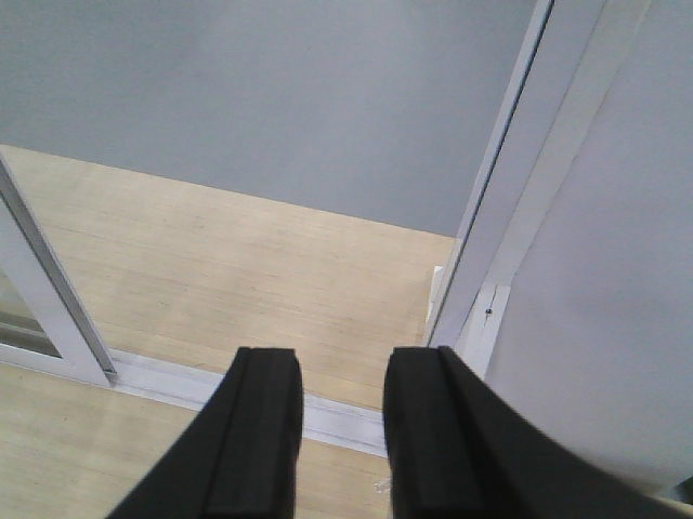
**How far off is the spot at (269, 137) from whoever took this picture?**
65.1 inches

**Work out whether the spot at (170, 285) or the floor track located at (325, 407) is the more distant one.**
the spot at (170, 285)

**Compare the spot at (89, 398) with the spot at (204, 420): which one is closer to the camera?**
the spot at (204, 420)

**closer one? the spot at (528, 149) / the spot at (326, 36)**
the spot at (528, 149)

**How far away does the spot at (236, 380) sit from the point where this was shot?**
4.0 inches

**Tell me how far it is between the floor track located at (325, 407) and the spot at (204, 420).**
40.2 inches

